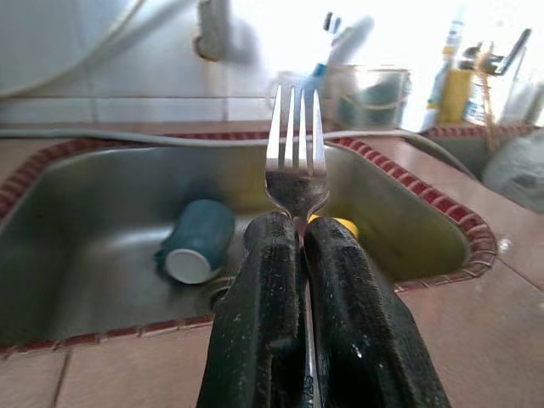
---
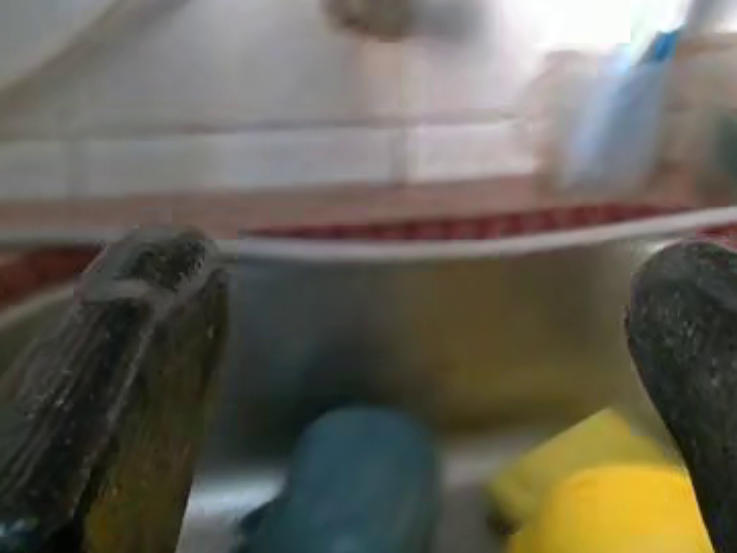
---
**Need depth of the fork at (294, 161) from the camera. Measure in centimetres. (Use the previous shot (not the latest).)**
Approximately 14.0 cm.

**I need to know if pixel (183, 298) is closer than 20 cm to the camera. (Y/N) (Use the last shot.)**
Y

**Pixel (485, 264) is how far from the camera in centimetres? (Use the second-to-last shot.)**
Roughly 24.5 cm from the viewpoint.

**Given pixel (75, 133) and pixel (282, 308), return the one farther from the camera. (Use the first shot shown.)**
My answer is pixel (75, 133).

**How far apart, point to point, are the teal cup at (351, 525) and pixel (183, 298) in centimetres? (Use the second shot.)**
30.4 cm or so.

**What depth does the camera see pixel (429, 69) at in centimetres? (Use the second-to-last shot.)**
Estimated at 49.8 cm.

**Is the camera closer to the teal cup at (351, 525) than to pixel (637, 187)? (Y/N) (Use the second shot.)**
Y

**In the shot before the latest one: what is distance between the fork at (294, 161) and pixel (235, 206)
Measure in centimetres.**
Estimated: 38.0 cm.

